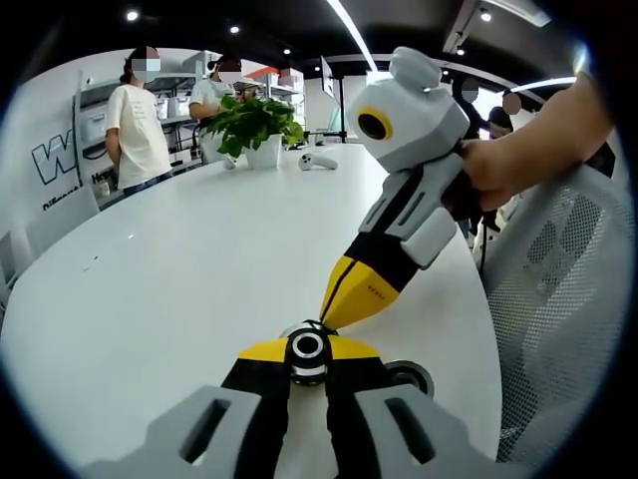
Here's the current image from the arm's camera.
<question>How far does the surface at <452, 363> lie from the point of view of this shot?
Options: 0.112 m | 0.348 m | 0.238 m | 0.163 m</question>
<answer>0.112 m</answer>
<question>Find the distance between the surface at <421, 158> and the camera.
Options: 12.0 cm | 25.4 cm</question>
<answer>12.0 cm</answer>
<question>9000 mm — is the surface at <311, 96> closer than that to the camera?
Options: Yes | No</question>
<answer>Yes</answer>
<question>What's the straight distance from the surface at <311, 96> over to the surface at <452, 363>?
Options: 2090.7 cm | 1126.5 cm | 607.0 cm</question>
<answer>607.0 cm</answer>
